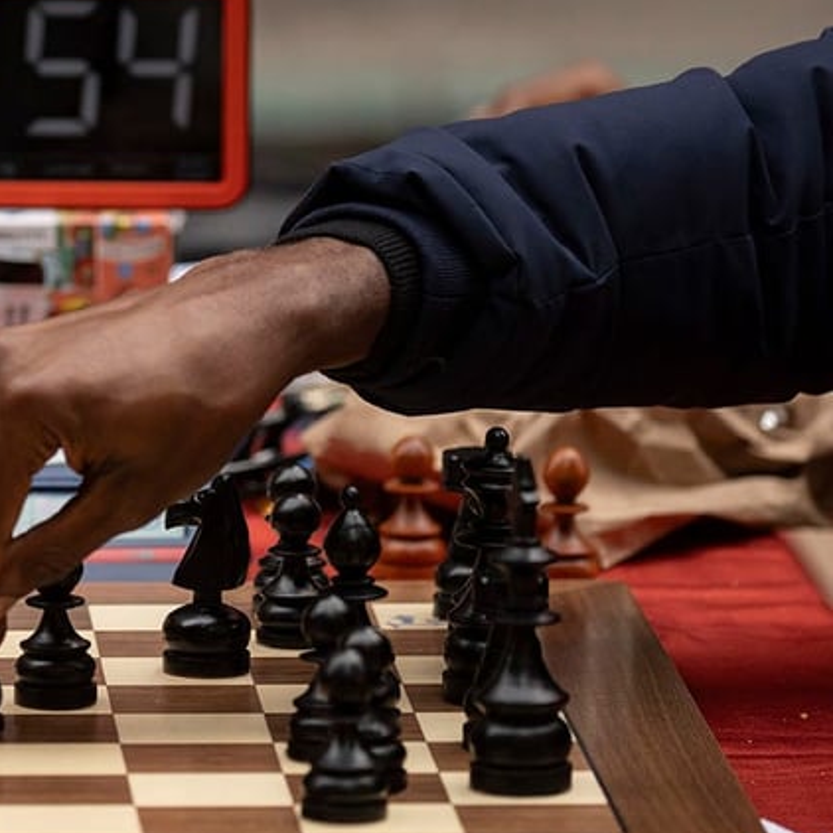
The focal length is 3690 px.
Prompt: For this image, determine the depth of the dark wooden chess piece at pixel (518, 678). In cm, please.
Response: 119.5cm

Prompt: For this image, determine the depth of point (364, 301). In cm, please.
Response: 125.7cm

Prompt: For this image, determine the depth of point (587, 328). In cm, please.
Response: 131.0cm

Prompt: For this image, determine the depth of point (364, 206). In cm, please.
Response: 128.6cm

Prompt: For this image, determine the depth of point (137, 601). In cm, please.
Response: 137.8cm

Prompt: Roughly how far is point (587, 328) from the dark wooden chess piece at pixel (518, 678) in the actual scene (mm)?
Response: 167mm

